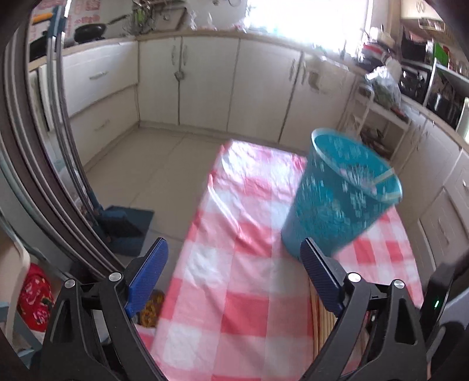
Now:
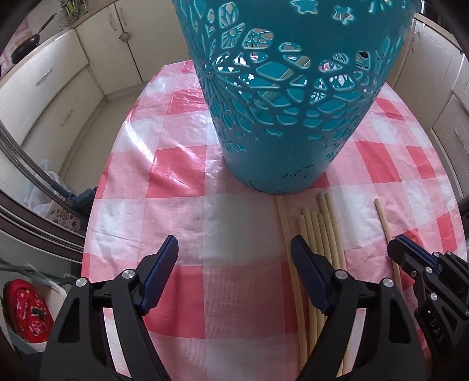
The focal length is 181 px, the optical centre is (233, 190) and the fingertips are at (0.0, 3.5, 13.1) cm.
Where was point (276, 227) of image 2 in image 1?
[307, 281]
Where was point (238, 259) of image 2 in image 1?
[288, 294]
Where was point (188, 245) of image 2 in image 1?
[261, 284]
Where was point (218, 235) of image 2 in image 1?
[278, 280]
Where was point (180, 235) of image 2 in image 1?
[256, 278]
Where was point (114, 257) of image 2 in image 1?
[208, 285]
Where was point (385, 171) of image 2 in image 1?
[366, 257]
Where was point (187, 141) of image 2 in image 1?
[259, 220]
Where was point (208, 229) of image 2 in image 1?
[273, 276]
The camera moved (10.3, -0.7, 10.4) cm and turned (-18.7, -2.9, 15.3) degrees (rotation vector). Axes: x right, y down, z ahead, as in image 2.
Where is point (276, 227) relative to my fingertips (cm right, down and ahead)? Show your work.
Same point in image 1: (307, 281)
Lens distortion: too large to triangulate
Depth by eye ≈ 13.2 cm
Right of the camera ≈ 3.3 cm
Down from the camera ≈ 2.8 cm
Offset = (right, down, depth) - fingertips = (3.3, 2.8, 13.2) - (0.0, 3.5, 13.1) = (3.3, -0.7, 0.1) cm
If I closed now, would that point be between the fingertips? maybe
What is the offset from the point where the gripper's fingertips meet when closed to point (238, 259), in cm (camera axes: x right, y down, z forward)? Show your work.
Same point in image 1: (288, 294)
Lens distortion: too large to triangulate
Depth by eye ≈ 12.2 cm
Right of the camera ≈ 0.3 cm
Down from the camera ≈ 4.9 cm
Offset = (right, down, depth) - fingertips = (0.3, 4.9, 12.2) - (0.0, 3.5, 13.1) = (0.3, 1.4, -0.9) cm
If I closed now, would that point be between the fingertips? maybe
